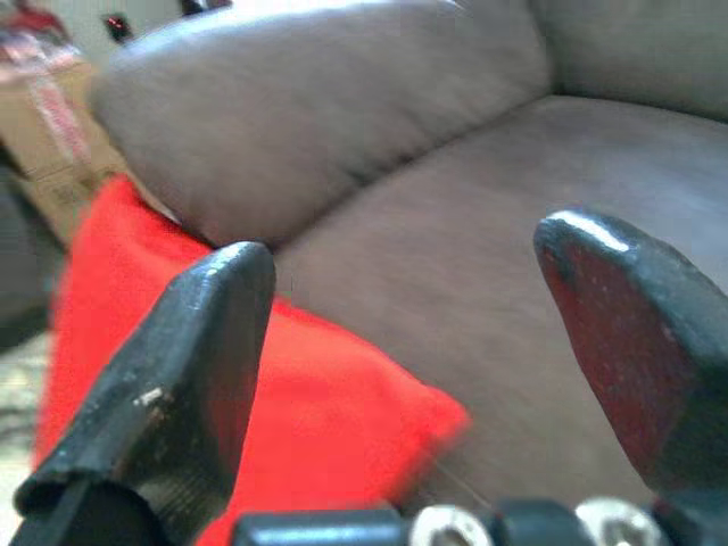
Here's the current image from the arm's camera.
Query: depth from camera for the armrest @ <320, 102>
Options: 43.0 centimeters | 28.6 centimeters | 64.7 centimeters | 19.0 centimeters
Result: 43.0 centimeters
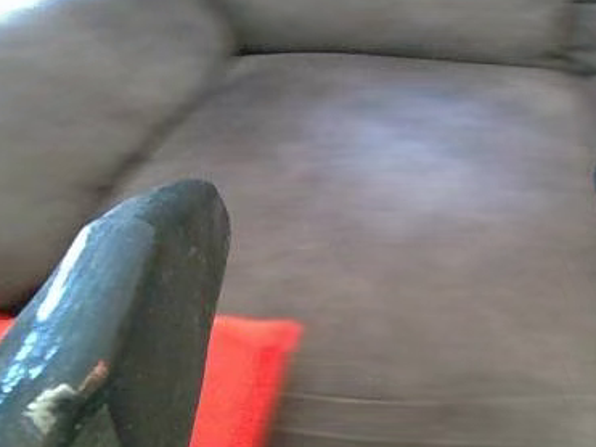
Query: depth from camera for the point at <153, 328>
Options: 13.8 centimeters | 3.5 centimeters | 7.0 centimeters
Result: 7.0 centimeters
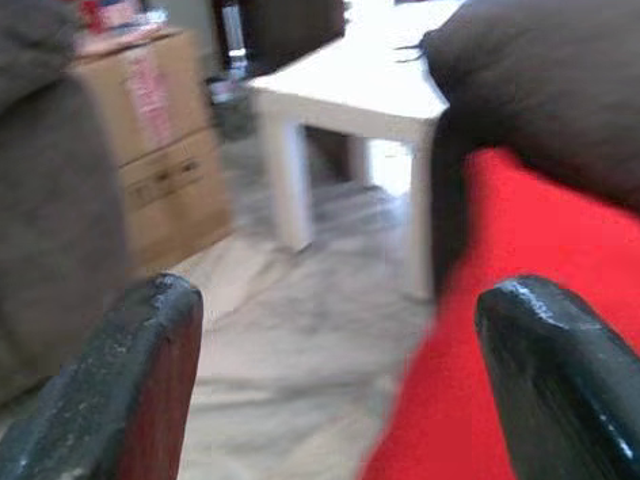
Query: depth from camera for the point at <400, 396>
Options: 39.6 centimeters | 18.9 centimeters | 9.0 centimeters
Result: 39.6 centimeters
